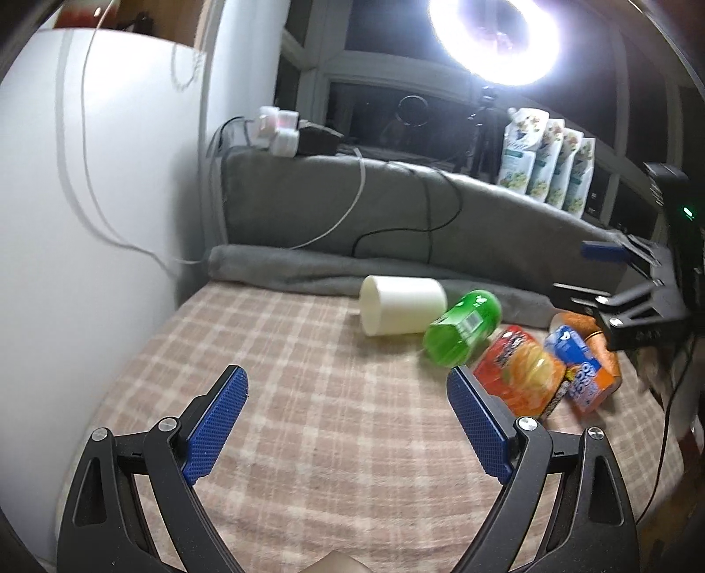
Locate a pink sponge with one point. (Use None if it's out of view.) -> None
white cup visible? -> Yes
depth from camera for the checked cloth at (287, 396)
No need to be exact. Don't use digits. (Use None if it's out of view.) -> Twenty-four centimetres
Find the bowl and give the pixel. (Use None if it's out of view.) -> None
Guess how far pixel (223, 109) is from the lens. No need to be exact. Don't use digits. -> Thirty-seven centimetres
How far is the green cup from where the picture was taken? No need to be exact. Don't use digits. (Use None if it's out of view.) -> Twenty-eight centimetres
